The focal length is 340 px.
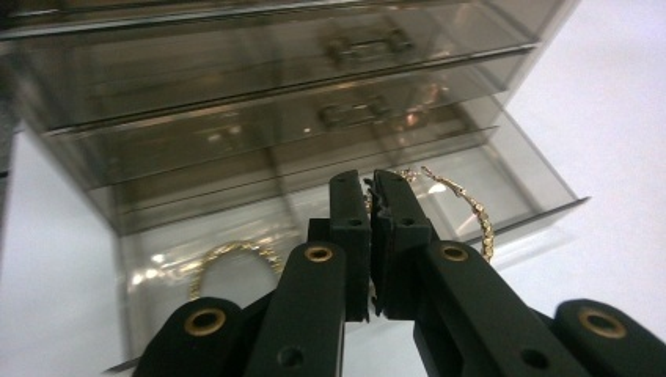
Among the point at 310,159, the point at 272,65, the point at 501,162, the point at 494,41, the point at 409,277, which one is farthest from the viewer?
the point at 501,162

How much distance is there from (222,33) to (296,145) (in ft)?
0.341

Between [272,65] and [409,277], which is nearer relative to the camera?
[409,277]

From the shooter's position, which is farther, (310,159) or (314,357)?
(310,159)

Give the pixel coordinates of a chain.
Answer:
[222,250]

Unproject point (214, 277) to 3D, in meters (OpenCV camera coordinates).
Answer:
(-0.056, 0.043, 0.161)

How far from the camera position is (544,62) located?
304 millimetres

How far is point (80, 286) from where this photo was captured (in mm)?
150

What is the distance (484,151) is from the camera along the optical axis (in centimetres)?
23.0

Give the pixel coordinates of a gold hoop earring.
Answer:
(483, 215)

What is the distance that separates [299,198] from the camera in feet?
0.618

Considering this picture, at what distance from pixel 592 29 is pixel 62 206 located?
482mm

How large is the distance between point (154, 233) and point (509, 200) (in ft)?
0.665

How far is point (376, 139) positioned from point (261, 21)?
0.409 ft

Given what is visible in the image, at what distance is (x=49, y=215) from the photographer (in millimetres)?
167

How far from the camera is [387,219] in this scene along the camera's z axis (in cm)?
8.4

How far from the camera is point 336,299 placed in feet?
0.200

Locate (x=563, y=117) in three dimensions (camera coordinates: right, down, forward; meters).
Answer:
(0.181, -0.055, 0.263)

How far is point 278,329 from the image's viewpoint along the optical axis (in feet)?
0.177
